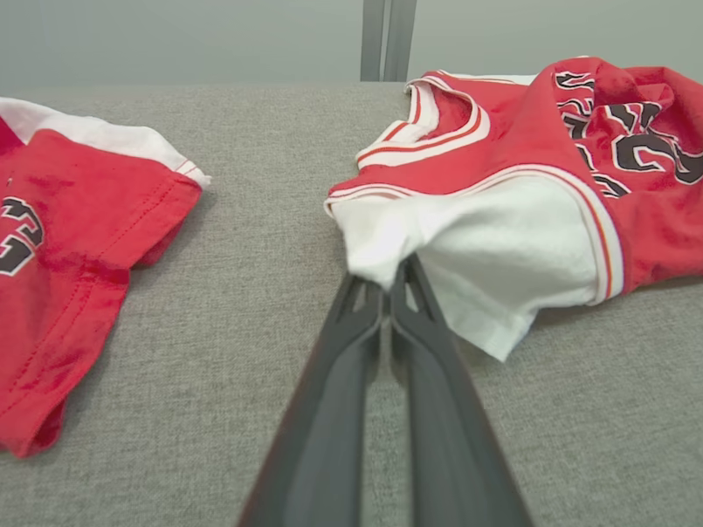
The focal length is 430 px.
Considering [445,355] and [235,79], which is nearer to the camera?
[445,355]

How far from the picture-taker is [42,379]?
0.147m

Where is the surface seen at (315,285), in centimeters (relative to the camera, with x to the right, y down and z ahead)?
(-1.6, 1.0, 19.5)

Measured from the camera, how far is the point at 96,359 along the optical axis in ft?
0.549

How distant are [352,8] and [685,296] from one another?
59.5 cm

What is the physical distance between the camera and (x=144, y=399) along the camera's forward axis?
0.159 m

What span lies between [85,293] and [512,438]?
176 millimetres

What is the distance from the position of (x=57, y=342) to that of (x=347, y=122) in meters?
0.226

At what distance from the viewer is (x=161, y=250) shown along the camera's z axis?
20.1cm

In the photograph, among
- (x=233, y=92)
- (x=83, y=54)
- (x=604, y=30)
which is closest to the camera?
(x=233, y=92)

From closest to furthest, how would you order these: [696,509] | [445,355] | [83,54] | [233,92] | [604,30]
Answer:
[445,355] → [696,509] → [233,92] → [83,54] → [604,30]

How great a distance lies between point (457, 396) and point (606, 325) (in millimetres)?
154

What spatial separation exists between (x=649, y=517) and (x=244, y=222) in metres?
0.206

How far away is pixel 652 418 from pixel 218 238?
0.665 ft

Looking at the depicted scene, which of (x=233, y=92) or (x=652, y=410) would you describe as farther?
(x=233, y=92)

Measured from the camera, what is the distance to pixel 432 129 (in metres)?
0.294

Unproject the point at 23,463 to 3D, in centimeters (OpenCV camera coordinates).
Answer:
(-10.7, 6.5, 14.3)

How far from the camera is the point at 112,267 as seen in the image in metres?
0.178

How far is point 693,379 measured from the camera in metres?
0.171

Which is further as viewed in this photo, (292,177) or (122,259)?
(292,177)

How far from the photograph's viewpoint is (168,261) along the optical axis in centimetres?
20.1

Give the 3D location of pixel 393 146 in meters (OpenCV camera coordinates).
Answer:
(0.027, -0.075, 0.267)

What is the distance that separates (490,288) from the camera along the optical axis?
0.150m
